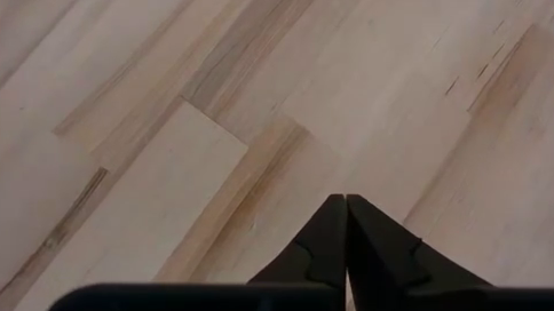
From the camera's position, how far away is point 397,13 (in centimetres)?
21.0

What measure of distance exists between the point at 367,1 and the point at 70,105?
6.67 inches

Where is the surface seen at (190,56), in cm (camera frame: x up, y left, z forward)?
(5.3, 4.5, 20.2)

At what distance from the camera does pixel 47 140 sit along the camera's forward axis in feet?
0.64

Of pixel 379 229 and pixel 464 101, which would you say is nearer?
pixel 379 229

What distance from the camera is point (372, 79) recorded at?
207 millimetres

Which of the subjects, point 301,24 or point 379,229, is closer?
point 379,229

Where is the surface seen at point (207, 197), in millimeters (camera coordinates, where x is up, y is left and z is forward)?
(-22, 36, 200)

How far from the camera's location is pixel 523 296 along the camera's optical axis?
33 mm

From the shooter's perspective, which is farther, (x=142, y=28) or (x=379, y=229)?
(x=142, y=28)

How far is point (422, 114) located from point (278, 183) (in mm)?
92

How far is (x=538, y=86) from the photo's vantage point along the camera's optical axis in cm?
21.2

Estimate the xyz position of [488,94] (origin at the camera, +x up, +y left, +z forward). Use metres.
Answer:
(0.037, -0.127, 0.210)

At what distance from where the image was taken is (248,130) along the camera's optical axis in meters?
0.20

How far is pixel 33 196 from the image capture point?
0.20 m

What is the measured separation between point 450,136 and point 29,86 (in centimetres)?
22.6

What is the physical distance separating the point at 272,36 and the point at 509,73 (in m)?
0.14

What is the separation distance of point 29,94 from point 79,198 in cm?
5.8

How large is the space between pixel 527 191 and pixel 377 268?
0.19 metres

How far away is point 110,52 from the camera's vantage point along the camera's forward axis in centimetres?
20.0

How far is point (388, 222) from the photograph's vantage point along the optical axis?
0.08 meters
